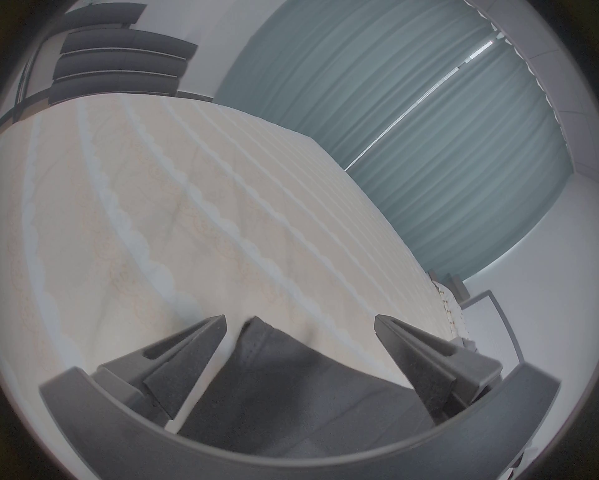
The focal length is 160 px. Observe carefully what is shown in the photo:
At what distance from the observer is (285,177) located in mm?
306

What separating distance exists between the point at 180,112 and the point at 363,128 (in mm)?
1303

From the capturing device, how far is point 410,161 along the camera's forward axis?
3.453 feet

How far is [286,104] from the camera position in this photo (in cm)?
117.3

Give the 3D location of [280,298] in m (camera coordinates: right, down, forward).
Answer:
(-0.017, 0.052, 0.139)

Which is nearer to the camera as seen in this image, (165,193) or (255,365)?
(255,365)

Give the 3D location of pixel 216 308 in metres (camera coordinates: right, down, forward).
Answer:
(-0.057, 0.048, 0.100)

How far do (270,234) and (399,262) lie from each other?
1.867 ft

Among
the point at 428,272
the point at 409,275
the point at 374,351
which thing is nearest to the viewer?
the point at 374,351

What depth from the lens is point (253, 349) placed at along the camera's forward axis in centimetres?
9.3

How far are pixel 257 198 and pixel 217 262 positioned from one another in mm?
110

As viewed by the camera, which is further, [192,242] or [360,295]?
[360,295]

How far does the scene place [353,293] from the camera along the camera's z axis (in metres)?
0.218

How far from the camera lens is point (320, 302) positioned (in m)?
0.168

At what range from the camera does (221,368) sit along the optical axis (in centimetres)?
7.5

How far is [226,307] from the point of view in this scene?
10.5cm

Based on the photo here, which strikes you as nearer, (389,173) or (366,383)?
(366,383)

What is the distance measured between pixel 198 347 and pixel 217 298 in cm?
4.5

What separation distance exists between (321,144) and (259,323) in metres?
1.452

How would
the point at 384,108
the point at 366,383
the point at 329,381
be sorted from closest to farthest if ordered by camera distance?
the point at 329,381, the point at 366,383, the point at 384,108

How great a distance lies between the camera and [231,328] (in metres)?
0.098

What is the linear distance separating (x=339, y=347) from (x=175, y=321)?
148mm

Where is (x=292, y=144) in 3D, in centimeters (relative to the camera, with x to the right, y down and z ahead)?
(-2.4, -34.6, 53.8)
